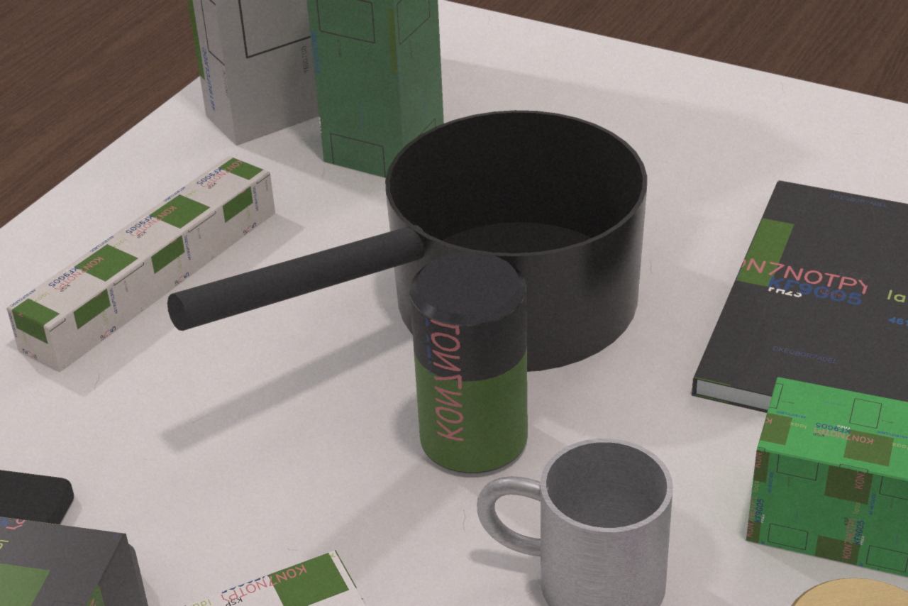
If I drew a straight line from the box seen at [140, 262] to the mug seen at [596, 499], how long would it be, in cm? Round it. Just the number.
37
If I drew a straight line from the pot seen at [491, 208] to the can seen at [470, 360], how long would it be, in cm? Round it. Just the number.
27
If I drew a straight line from the spot at pixel [446, 89] to the spot at pixel [839, 80], how long would it be, in cm? Round it. Just the number.
135
If I drew a straight line from the spot at pixel [715, 199] to the spot at pixel [111, 328], how long would it be, in cm? Round it. Just the number.
45
If I drew a straight line from the spot at pixel [501, 387] to the spot at pixel [420, 211], how long would it be, in cm? Round it. Just the number.
23
